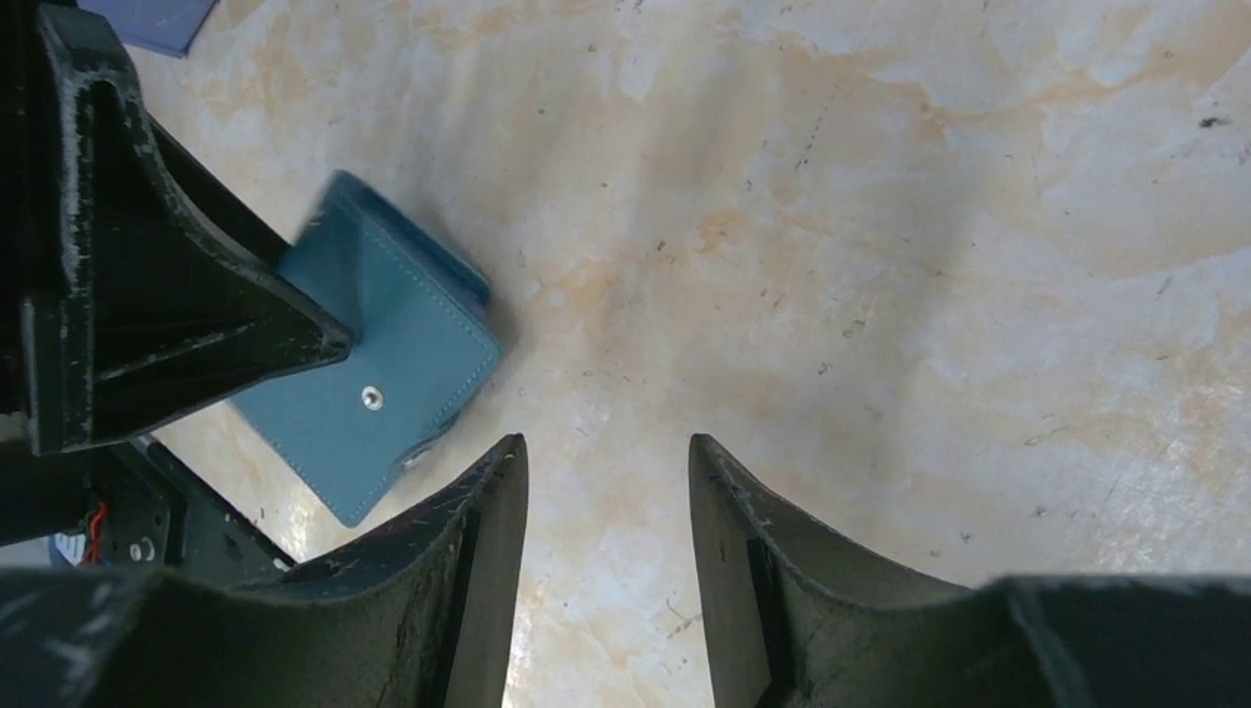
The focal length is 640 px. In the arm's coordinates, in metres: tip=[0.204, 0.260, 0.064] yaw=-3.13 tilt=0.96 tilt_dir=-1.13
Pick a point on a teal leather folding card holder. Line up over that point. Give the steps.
Teal leather folding card holder: at (350, 416)
Going straight down, the gripper lands at: (698, 422)
Error right in the picture ≈ -0.126 m
Error up in the picture ≈ -0.004 m
Picture right, in the arm's axes = (cos(yaw), sin(yaw)) = (cos(-3.13), sin(-3.13)) = (-1.000, -0.012)
Picture up, in the arm's axes = (-sin(yaw), cos(yaw)) = (0.012, -1.000)
Move = error right × picture right + error up × picture up = -0.126 × (-1.000, -0.012) + (-0.004) × (0.012, -1.000) = (0.126, 0.006) m
Goal = tip + move = (0.204, 0.260) + (0.126, 0.006) = (0.330, 0.266) m
Length of the move = √(0.126² + 0.006²) = 0.126 m
Lined up before moving (within 0.02 m)? 0.126 ≥ 0.02, so no
